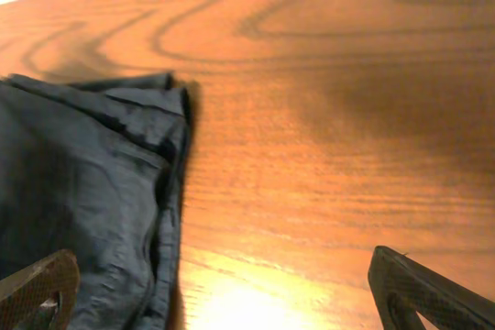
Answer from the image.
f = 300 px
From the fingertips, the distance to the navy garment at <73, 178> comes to 28.0 centimeters.
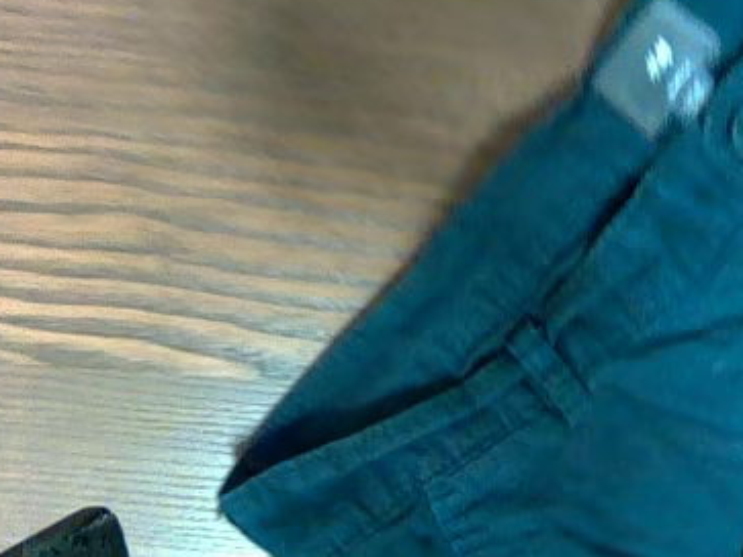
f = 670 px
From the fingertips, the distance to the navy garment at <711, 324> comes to 18.4 centimeters.
